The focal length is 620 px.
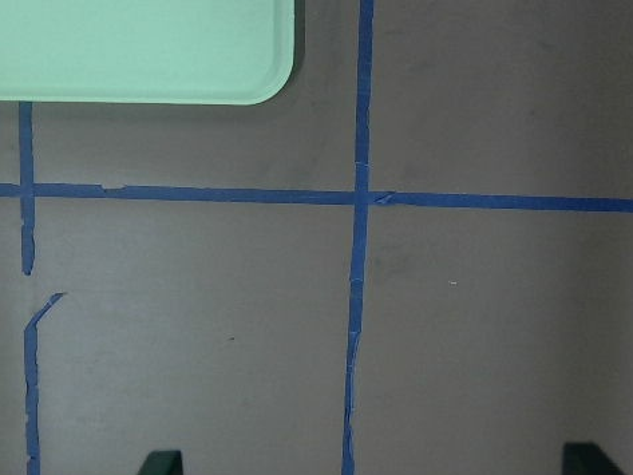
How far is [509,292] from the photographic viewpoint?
0.473 meters

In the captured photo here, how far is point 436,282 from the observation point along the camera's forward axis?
471 mm

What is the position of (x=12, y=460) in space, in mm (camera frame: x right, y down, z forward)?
(-236, 174, 484)

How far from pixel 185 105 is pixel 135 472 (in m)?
0.287

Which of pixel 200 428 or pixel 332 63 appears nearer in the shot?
pixel 332 63

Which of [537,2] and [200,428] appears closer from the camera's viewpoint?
[537,2]

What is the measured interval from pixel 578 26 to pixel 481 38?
0.071 m

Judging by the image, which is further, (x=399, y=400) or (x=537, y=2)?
(x=399, y=400)

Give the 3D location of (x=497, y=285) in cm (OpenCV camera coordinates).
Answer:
(13.7, 3.7, 47.2)

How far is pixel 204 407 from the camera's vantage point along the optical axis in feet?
1.577

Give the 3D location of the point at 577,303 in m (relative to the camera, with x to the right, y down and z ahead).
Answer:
(0.200, 0.050, 0.475)

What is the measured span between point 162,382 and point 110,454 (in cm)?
7.2

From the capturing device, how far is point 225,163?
1.495 feet

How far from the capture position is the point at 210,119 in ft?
1.480

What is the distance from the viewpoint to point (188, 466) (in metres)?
0.487

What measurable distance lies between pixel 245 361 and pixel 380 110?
0.705 ft

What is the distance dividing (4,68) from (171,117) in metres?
0.122

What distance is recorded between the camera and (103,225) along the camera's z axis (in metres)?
0.460

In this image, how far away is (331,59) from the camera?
0.447m

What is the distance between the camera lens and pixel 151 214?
0.460m

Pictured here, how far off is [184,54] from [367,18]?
5.24 inches
